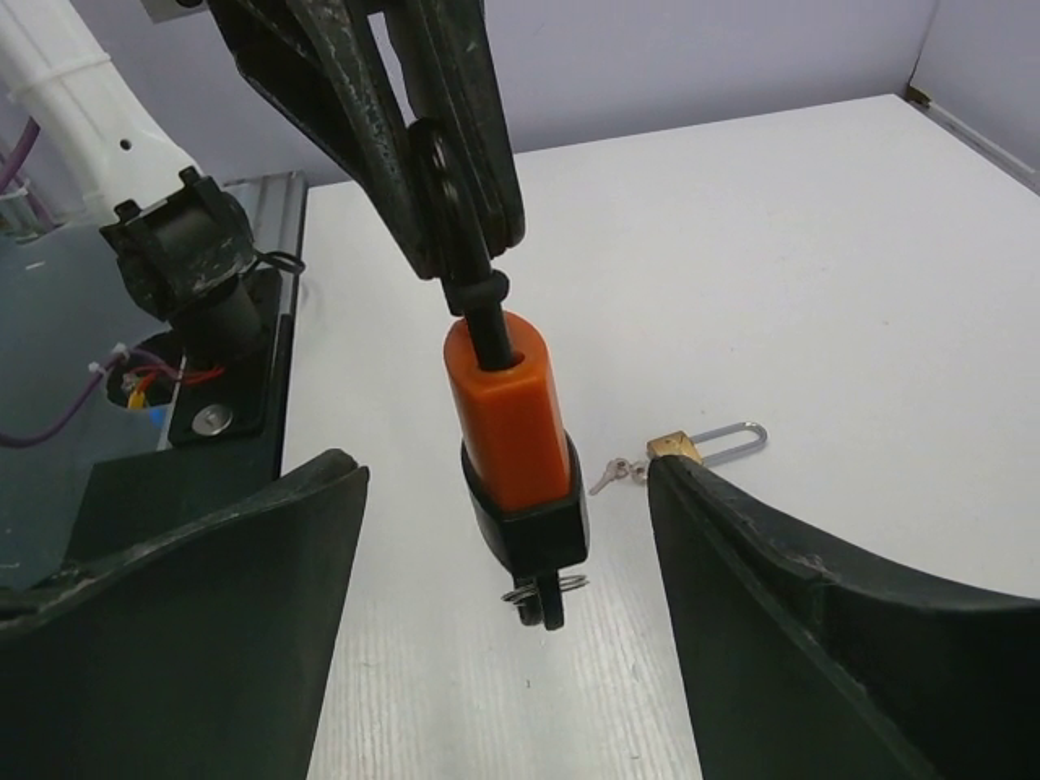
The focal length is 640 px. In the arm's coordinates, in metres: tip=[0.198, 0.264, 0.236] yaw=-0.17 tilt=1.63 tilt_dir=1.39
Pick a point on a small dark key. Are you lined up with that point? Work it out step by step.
Small dark key: pixel (546, 593)
Going straight down, the gripper lands at: (505, 464)
Offset right in the picture ~ 0.008 m
Offset up in the picture ~ -0.025 m
Picture right, in the arm's axes = (cos(yaw), sin(yaw)) = (cos(-0.17), sin(-0.17)) = (0.986, -0.169)
Picture up, in the arm's axes = (-sin(yaw), cos(yaw)) = (0.169, 0.986)
Move = offset right * picture right + offset up * picture up = 0.008 * (0.986, -0.169) + (-0.025) * (0.169, 0.986) = (0.004, -0.026) m
New position = tip + move = (0.198, 0.264) + (0.004, -0.026) = (0.202, 0.238) m
Distance to move = sqrt(0.004**2 + (-0.026)**2) = 0.026 m
Lined up (within 0.02 m)? 0.026 >= 0.02, so no
